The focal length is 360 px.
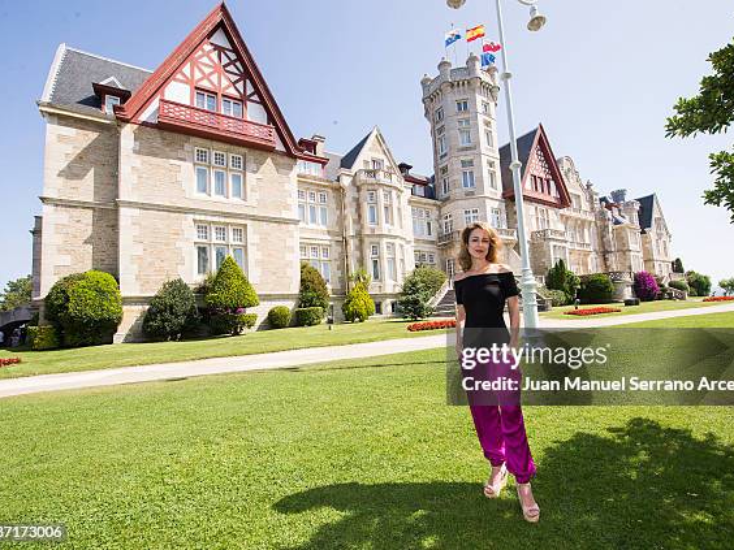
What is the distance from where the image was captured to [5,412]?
5.66 metres

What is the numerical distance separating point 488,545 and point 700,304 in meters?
28.0

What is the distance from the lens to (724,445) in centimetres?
324

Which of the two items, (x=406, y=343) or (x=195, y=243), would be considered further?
(x=195, y=243)

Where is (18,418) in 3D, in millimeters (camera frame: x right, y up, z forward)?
(-5024, -2067, 5332)

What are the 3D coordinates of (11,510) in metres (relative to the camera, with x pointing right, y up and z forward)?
(-2.72, -1.80, 2.83)

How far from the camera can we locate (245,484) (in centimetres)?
303

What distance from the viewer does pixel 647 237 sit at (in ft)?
174

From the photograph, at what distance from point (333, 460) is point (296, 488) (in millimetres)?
520

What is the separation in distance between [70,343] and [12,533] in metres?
16.6

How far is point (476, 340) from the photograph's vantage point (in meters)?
2.83

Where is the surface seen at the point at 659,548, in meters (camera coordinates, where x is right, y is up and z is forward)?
(1.69, -1.58, 2.05)

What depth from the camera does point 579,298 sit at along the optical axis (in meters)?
32.3

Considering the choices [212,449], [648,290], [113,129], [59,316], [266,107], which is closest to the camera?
[212,449]

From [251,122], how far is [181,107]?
357 cm

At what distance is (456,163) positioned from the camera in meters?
32.8

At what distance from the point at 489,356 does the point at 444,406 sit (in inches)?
89.3

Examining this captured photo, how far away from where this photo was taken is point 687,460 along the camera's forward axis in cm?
299

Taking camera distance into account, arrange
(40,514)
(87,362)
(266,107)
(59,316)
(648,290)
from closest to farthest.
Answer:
(40,514) → (87,362) → (59,316) → (266,107) → (648,290)

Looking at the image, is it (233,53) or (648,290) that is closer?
(233,53)

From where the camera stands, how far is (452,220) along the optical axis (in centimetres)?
3277

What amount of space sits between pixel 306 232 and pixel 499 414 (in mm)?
23968

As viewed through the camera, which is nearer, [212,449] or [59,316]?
[212,449]
